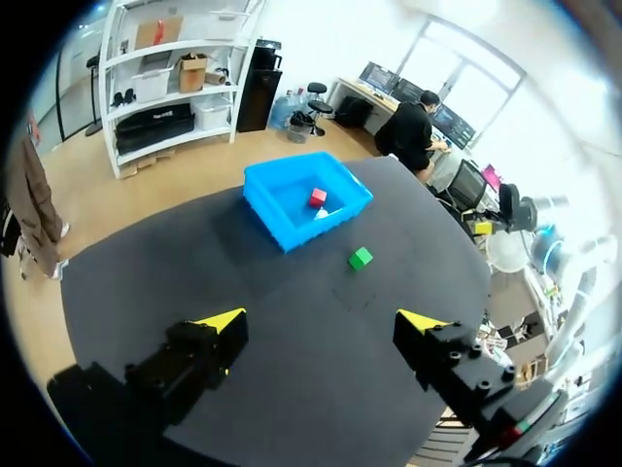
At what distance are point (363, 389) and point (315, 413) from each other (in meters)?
0.089

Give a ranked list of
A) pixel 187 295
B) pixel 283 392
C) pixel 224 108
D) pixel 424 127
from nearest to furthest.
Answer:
pixel 283 392 < pixel 187 295 < pixel 224 108 < pixel 424 127

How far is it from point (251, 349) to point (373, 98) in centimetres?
269.5

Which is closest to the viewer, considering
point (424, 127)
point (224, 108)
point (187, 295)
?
point (187, 295)

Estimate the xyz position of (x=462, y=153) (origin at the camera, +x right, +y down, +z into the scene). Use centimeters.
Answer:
(189.1, -113.1, 207.6)

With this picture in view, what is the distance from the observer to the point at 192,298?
0.827 feet

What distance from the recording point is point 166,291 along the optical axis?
9.39 inches

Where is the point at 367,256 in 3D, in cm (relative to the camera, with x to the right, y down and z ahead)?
(9.1, 3.5, 38.5)

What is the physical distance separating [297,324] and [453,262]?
1.730 ft

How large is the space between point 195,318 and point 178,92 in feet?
4.950

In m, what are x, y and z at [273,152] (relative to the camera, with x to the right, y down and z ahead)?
(-0.427, -0.782, 1.719)

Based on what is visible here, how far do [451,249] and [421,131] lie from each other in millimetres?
1463

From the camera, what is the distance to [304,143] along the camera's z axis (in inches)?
78.76

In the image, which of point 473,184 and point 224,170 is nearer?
point 224,170

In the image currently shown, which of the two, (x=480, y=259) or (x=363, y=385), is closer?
(x=363, y=385)

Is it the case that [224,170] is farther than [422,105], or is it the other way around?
[422,105]

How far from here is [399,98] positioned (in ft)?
7.194

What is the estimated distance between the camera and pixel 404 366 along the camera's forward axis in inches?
11.92

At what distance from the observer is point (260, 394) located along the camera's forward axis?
8.15 inches

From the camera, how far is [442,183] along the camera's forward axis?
2.459 meters

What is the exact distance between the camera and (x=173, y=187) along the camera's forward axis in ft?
3.709

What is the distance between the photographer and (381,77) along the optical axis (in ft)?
6.972

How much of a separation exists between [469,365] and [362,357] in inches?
11.39
